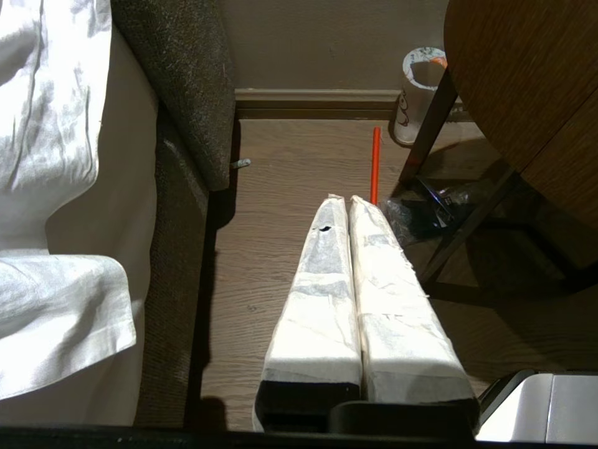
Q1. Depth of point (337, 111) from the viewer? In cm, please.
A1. approximately 87.2 centimeters

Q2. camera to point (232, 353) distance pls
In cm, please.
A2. approximately 70.3 centimeters

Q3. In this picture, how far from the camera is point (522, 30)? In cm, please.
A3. approximately 25.8 centimeters

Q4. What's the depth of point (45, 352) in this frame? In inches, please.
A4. approximately 7.4 inches

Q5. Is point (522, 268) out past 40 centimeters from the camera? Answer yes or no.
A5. yes

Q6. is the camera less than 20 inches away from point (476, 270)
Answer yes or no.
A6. no

